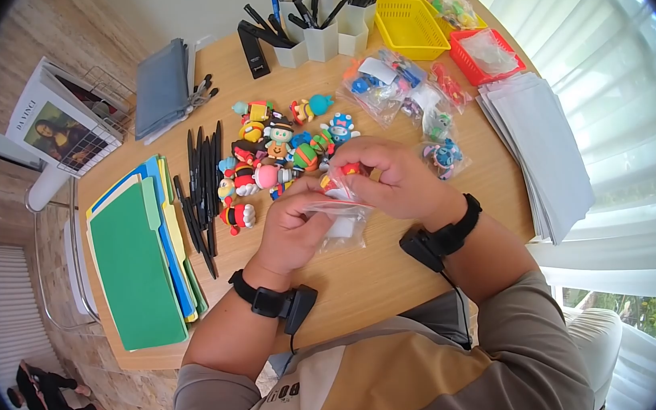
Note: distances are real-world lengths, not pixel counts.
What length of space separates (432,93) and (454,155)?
0.355 ft

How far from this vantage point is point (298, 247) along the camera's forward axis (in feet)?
0.878

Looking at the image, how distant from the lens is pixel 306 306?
314 mm

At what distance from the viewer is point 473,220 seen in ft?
0.851

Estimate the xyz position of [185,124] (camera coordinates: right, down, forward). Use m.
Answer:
(-0.268, -0.154, 0.391)

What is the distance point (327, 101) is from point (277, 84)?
0.364 feet

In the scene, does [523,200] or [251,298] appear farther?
[523,200]

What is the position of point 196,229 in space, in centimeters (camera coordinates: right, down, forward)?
(-21.1, 3.9, 35.4)

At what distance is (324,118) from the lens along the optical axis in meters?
0.373

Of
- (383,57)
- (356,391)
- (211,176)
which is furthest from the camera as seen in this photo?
(211,176)

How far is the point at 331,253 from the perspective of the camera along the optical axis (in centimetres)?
34.1

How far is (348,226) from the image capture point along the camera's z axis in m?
0.329

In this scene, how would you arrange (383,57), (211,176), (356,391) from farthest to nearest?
(211,176), (383,57), (356,391)

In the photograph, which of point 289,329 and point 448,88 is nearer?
point 289,329

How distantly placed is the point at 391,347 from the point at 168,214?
401mm

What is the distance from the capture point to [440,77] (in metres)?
0.349

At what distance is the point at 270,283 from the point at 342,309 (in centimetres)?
11.9

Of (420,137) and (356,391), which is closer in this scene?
(356,391)

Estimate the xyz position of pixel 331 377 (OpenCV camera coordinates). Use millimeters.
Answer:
(4, 212, 248)

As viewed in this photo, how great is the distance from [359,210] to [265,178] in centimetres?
14.8

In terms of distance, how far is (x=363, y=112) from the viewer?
37.3cm

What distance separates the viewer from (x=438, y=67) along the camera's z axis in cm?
34.9

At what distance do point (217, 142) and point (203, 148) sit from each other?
2.7cm
